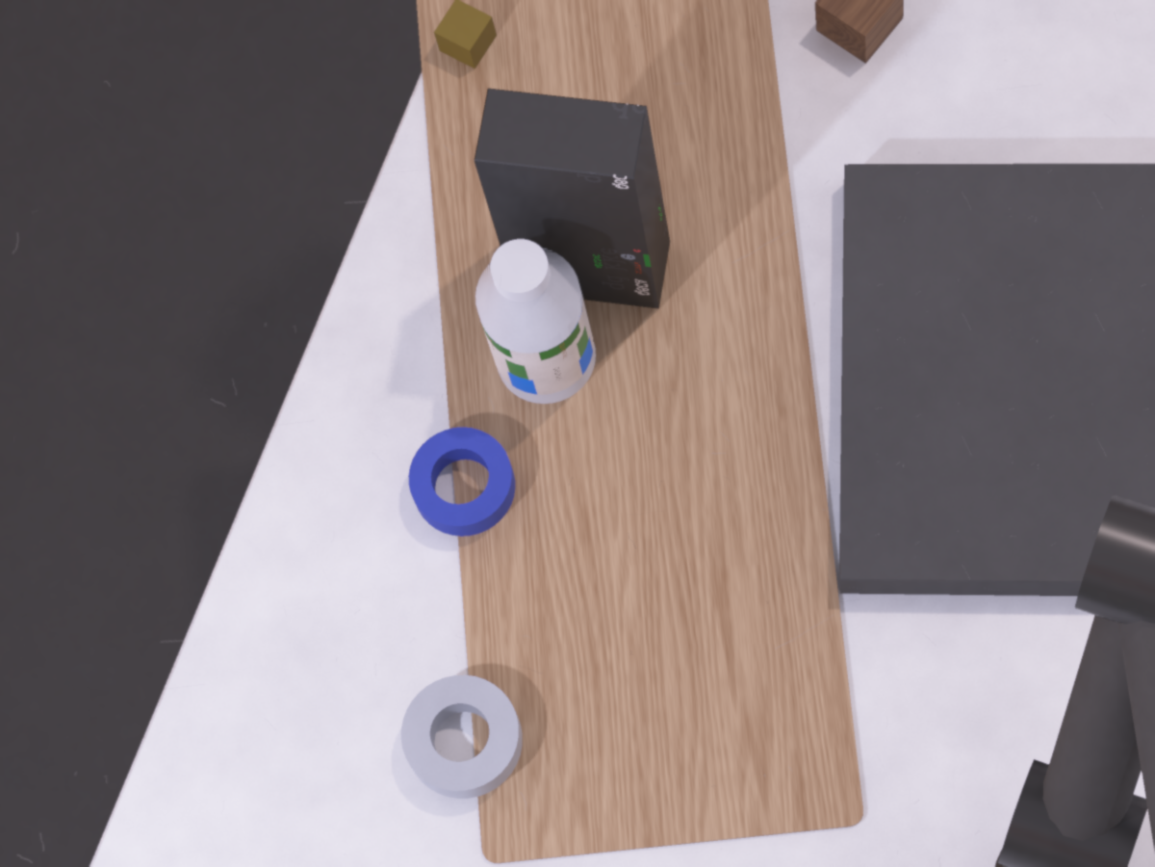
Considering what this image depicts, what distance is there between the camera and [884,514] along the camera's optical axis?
1709 millimetres

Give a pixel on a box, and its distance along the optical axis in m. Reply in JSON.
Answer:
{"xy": [577, 189], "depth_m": 1.640}

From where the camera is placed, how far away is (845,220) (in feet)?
5.80

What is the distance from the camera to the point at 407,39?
2671 mm

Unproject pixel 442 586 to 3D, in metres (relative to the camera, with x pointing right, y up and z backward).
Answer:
(-0.074, -0.084, -1.748)

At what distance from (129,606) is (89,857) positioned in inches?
7.97

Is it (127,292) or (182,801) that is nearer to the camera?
(182,801)

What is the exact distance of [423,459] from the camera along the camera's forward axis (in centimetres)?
175.0

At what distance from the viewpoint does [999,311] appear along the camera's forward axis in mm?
1741

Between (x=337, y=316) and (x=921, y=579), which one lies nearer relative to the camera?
(x=921, y=579)

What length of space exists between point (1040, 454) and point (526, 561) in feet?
0.94

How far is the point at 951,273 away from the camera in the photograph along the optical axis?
1.75m

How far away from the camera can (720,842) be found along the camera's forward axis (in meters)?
1.69

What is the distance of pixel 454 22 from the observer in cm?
183.0

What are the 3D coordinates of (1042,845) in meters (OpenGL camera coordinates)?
(0.217, -0.192, -1.488)

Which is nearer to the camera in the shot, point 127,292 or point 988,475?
point 988,475

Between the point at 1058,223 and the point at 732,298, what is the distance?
184 millimetres

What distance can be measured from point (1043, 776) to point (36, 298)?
4.385 ft
